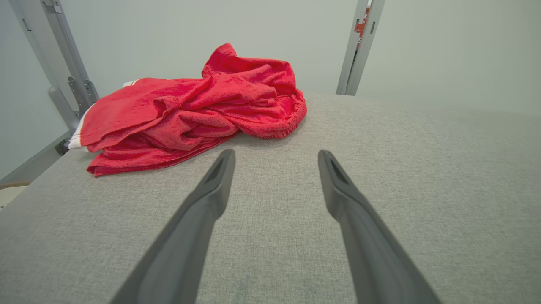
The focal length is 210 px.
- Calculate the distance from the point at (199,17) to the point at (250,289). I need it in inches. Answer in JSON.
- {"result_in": 29.4}
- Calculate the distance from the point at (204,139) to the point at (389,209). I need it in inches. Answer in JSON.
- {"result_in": 8.9}
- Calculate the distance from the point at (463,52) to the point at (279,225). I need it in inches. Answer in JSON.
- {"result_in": 34.6}
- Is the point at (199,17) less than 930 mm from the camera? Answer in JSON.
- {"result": true}
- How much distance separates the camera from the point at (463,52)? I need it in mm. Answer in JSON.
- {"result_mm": 663}
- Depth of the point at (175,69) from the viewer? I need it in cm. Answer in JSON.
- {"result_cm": 74.9}
